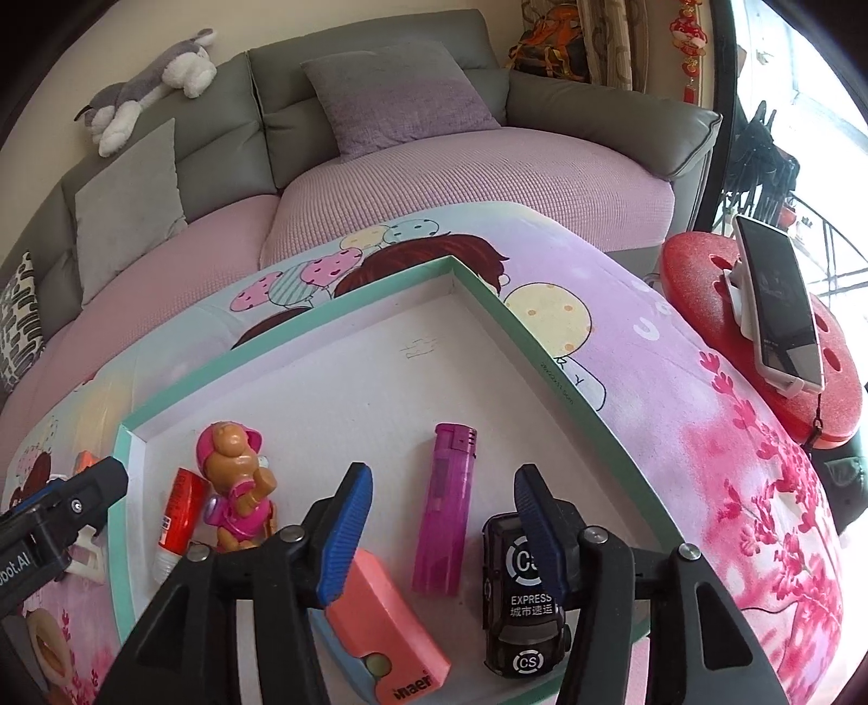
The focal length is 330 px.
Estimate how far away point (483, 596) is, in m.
0.12
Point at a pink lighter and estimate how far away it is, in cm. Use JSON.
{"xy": [442, 516], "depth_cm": 13.7}
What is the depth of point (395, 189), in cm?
42.3
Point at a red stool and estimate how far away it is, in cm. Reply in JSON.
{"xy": [695, 271], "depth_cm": 24.3}
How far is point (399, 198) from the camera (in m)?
0.41
